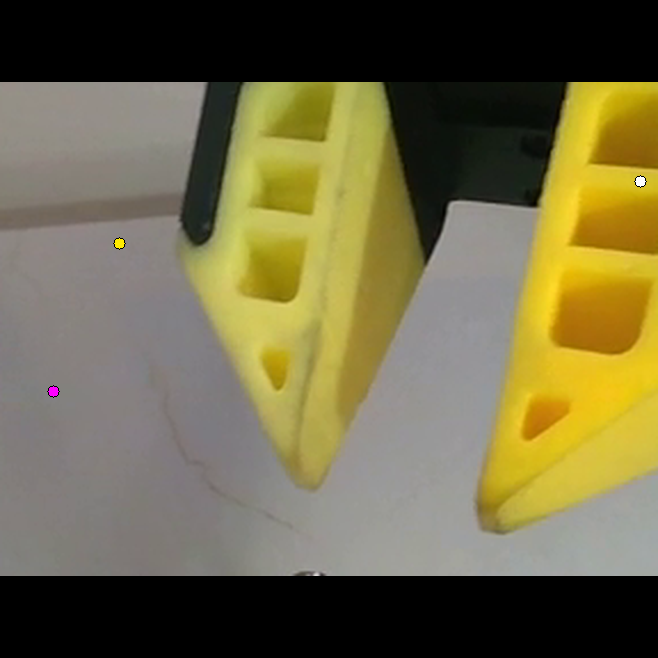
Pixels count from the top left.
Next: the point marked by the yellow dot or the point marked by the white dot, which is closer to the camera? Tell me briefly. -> Closer: the point marked by the white dot
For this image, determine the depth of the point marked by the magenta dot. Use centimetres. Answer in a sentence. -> I'd estimate 51 centimeters.
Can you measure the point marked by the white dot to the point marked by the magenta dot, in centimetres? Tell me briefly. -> Roughly 45 centimeters.
